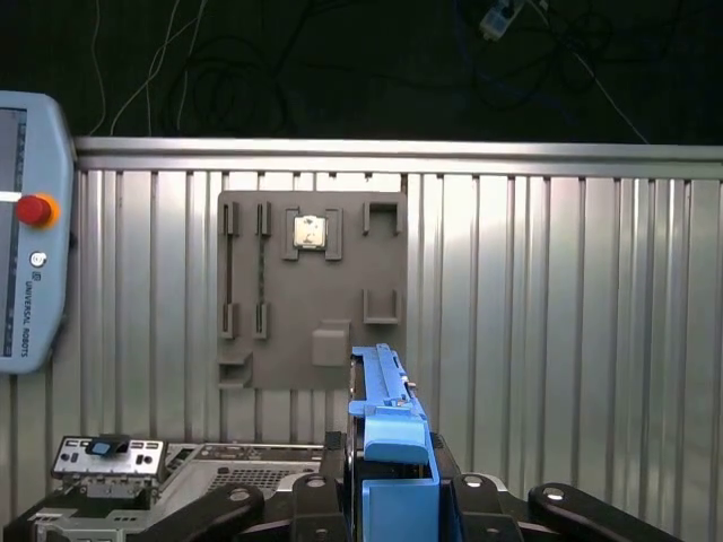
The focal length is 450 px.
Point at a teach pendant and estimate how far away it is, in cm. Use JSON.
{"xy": [35, 282], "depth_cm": 46.1}
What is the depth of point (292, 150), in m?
0.492
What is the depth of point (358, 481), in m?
0.123
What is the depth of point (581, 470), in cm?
49.6
